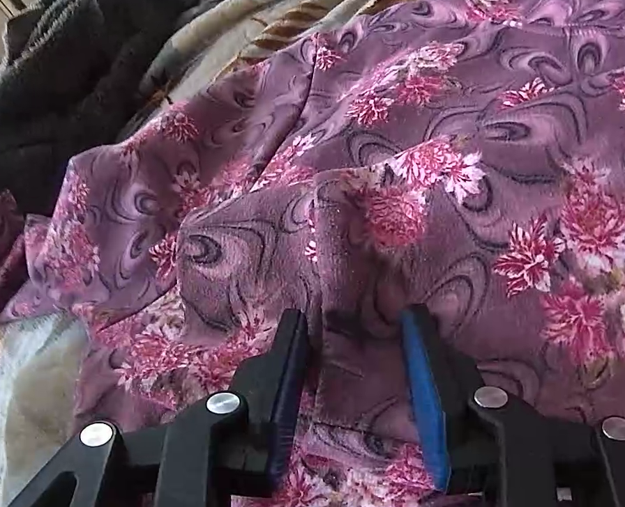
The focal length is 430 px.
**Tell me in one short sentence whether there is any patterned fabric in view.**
Yes, there is patterned fabric in view.

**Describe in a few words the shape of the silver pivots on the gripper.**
Round, flat discs

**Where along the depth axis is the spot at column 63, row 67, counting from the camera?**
0.331 m

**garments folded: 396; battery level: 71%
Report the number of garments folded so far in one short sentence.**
396 garments have been folded so far.

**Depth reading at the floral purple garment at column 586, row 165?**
0.109 m

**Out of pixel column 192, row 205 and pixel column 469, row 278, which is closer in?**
pixel column 469, row 278

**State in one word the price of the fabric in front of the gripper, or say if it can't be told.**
Unknown

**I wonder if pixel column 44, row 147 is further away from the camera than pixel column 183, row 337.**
yes

